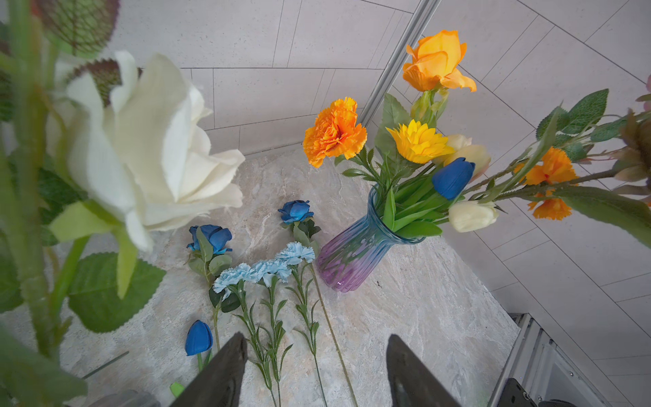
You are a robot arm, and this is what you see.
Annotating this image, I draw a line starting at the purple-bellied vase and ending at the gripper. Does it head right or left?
Left.

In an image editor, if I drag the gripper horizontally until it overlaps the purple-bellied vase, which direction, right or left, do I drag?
Right.

